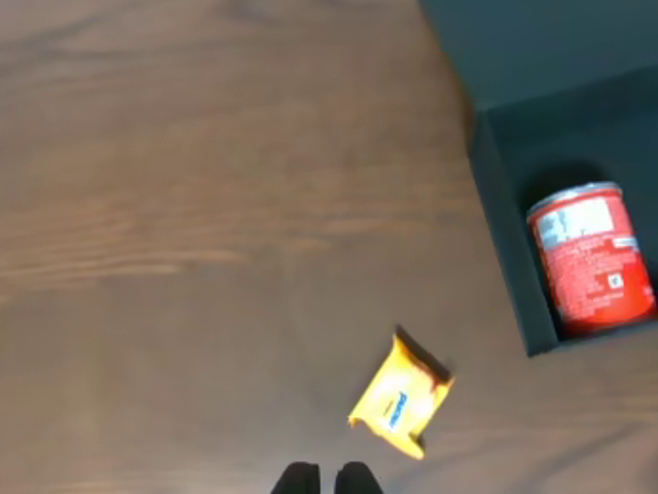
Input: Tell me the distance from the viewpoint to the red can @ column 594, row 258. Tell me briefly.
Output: Somewhere near 43.2 cm.
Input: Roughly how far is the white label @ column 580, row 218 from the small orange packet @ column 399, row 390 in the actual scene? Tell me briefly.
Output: roughly 18.1 cm
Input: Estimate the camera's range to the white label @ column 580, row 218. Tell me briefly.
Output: Close to 44.1 cm.
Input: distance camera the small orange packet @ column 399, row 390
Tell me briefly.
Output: That's 46.8 cm.
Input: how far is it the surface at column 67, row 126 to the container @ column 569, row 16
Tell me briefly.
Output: Just about 46.1 cm.
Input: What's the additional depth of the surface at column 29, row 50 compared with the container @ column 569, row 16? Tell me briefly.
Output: Just about 14.0 cm.
